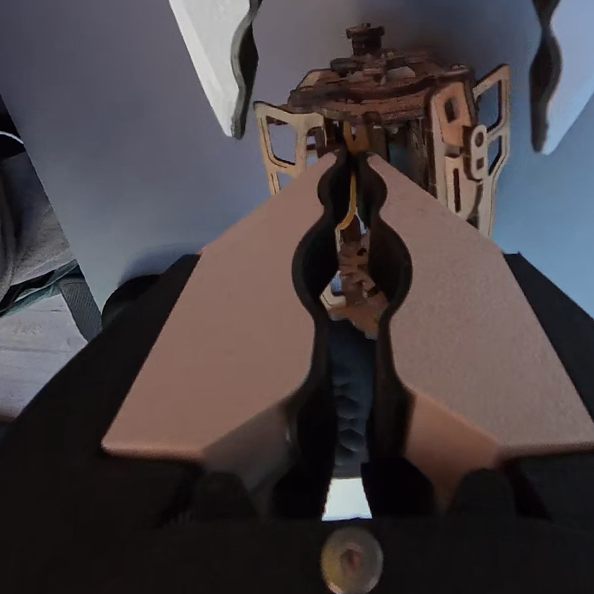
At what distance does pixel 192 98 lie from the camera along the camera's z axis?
9.25 inches

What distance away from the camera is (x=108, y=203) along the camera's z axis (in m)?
0.30

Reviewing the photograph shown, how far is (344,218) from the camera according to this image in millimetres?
133

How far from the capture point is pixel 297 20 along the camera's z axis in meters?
0.19

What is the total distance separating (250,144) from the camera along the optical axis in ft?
0.77

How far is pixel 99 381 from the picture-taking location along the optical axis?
0.08 m

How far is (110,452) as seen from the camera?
0.237 feet

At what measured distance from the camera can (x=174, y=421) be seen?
74 millimetres

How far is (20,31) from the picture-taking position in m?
0.26
